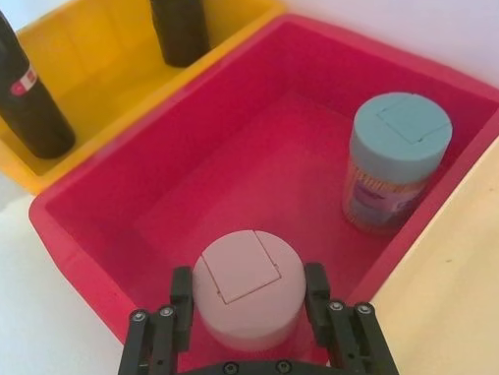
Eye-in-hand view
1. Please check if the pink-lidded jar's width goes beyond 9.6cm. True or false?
false
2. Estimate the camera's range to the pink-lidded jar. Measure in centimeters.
14.4
